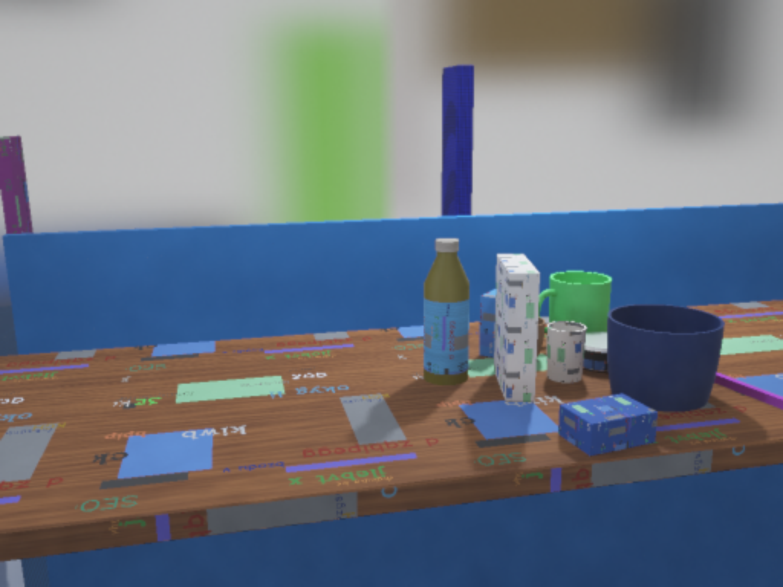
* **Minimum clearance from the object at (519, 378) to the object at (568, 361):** 3.0 cm
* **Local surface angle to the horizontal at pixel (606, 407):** 0°
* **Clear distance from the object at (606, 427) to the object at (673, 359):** 4.9 cm
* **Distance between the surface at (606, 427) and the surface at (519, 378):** 15.5 cm
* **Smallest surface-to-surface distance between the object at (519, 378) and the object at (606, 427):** 9.0 cm
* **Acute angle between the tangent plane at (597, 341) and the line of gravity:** 88°
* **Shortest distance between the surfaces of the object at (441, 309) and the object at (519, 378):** 3.8 cm
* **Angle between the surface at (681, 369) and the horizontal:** 86°
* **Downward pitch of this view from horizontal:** 14°
